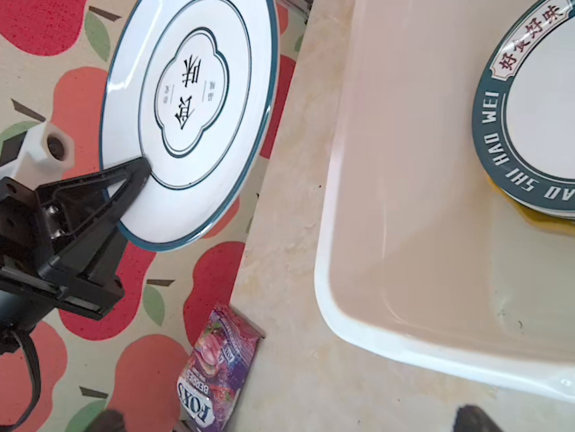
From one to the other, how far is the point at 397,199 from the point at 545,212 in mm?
104

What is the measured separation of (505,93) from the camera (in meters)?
0.38

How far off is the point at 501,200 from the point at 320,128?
315 mm

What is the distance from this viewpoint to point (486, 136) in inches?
14.95

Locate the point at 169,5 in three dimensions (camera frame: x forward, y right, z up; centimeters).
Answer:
(28.7, -7.7, 13.1)

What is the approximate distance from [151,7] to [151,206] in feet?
0.42

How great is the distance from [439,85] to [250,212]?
0.49 m

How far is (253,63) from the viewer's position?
22.5 centimetres

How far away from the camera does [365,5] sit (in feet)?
1.10

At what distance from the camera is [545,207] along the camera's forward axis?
1.056 ft

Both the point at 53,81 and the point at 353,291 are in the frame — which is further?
the point at 53,81

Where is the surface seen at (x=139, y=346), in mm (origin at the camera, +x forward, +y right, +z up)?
(731, -233, -190)

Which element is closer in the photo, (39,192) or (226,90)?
(226,90)

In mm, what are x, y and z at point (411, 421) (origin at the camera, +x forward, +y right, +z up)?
(424, 113, -173)

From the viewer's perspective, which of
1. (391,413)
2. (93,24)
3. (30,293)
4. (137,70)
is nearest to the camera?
(30,293)

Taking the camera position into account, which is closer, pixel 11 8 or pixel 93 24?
pixel 11 8

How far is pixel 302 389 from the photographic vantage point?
54.9cm

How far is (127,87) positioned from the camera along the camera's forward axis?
31.9 cm

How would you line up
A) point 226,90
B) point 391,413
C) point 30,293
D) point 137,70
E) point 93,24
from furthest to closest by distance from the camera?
point 93,24 > point 391,413 > point 137,70 > point 30,293 > point 226,90

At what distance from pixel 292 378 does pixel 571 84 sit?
0.42 metres

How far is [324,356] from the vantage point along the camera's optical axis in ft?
1.75

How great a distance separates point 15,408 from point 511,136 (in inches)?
27.32

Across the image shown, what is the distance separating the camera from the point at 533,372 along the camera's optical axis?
181mm
